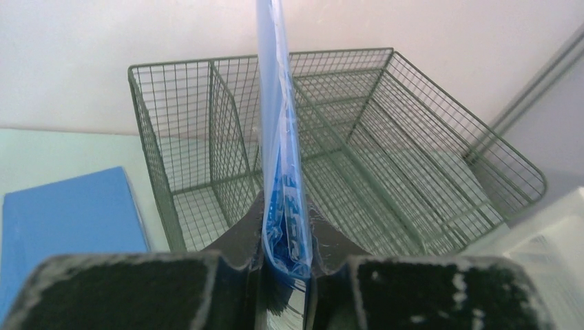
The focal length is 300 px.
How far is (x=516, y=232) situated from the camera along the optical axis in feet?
1.231

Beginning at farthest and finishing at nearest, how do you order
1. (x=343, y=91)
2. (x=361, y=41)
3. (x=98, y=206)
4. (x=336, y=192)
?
(x=336, y=192)
(x=343, y=91)
(x=361, y=41)
(x=98, y=206)

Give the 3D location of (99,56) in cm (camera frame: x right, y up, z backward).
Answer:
(-29.7, 16.8, -44.9)

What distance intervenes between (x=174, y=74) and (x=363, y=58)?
1.034 ft

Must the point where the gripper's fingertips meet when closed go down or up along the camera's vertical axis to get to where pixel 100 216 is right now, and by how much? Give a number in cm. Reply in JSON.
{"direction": "down", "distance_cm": 5.7}

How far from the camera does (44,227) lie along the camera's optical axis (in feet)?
1.354

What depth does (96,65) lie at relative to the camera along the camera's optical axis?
458mm

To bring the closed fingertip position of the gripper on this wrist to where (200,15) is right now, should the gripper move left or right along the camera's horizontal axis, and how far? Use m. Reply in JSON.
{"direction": "left", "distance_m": 0.132}

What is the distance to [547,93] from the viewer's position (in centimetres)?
60.3

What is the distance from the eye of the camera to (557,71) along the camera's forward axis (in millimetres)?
575

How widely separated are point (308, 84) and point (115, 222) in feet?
1.194

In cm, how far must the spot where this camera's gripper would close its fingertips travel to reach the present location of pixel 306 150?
47.9

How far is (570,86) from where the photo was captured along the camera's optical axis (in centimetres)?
56.7

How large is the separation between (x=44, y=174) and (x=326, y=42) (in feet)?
1.665

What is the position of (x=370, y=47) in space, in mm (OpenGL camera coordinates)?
(133, 204, -506)

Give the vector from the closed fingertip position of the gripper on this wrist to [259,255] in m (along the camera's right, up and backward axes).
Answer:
(-0.007, -0.006, 0.072)

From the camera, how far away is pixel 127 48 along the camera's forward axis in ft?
1.462

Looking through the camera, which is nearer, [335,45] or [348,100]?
[335,45]

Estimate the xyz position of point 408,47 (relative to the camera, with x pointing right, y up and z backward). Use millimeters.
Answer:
(202, 208, -515)

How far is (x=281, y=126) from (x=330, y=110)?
47.0cm

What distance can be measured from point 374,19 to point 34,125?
2.029 feet

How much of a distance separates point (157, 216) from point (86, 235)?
96 millimetres

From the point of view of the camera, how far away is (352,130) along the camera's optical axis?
24.58 inches

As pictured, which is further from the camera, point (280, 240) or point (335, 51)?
point (335, 51)

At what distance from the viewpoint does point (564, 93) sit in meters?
0.575

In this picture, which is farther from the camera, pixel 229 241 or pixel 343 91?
pixel 343 91

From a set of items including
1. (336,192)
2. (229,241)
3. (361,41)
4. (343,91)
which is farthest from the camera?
(336,192)
